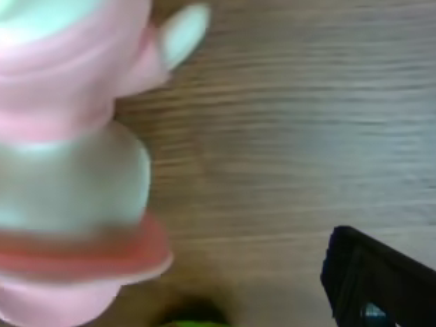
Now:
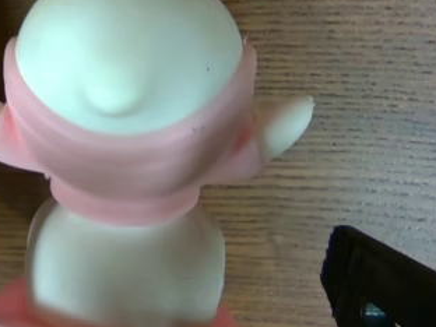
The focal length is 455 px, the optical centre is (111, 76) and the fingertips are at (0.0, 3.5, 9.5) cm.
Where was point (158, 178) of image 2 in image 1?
[58, 84]
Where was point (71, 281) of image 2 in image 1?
[1, 200]
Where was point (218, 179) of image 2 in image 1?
[127, 90]
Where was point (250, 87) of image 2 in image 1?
out of view
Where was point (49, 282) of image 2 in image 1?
out of view
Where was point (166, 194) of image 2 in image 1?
[74, 104]
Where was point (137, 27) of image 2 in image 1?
out of view
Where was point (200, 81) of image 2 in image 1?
out of view
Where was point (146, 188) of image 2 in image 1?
[50, 97]
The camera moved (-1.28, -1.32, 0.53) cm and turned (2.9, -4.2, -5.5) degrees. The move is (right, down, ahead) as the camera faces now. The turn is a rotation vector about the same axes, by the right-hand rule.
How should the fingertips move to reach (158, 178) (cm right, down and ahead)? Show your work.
In image 1: (58, 84)
Lens distortion: small
Corrected for the turn = (58, 84) rotated by (-2.9, 4.2, 5.5) degrees = (90, 103)
Disparity in y = 103 − 178 = -75 px
Pixels from centre = 103 − 76 = 27 px
Depth = (focal length × move down − pixels from centre × move ahead) ÷ disparity = (455 × (-1.32) − 27 × 0.53) ÷ (-75) = (-600.6 − 14.31) ÷ (-75) = -614.91 ÷ (-75) = 8.2 cm
Right of the camera = (x − centre x) × depth ÷ focal length = (158 − 111) × 8.2 ÷ 455 = 0.8 cm
Down from the camera = (y − centre y) × depth ÷ focal length = (178 − 76) × 8.2 ÷ 455 = 1.8 cm
Offset = (right, down, depth) − fingertips = (0.8, 1.8, 8.2) − (0.0, 3.5, 9.5) = (0.8, -1.7, -1.3) cm
Is that point where the fingertips would close? no
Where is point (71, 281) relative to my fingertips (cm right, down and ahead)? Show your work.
In image 1: (1, 200)
Lens distortion: small
Corrected for the turn = (1, 200) rotated by (-2.9, 4.2, 5.5) degrees = (22, 213)
Disparity in y = 213 − 281 = -68 px
Pixels from centre = 213 − 76 = 137 px
Depth = (focal length × move down − pixels from centre × move ahead) ÷ disparity = (455 × (-1.32) − 137 × 0.53) ÷ (-68) = (-600.6 − 72.61) ÷ (-68) = -673.21 ÷ (-68) = 9.9 cm
Right of the camera = (x − centre x) × depth ÷ focal length = (71 − 111) × 9.9 ÷ 455 = -0.9 cm
Down from the camera = (y − centre y) × depth ÷ focal length = (281 − 76) × 9.9 ÷ 455 = 4.5 cm
Offset = (right, down, depth) − fingertips = (-0.9, 4.5, 9.9) − (0.0, 3.5, 9.5) = (-0.9, 1.0, 0.4) cm
Is that point where the fingertips would close? maybe
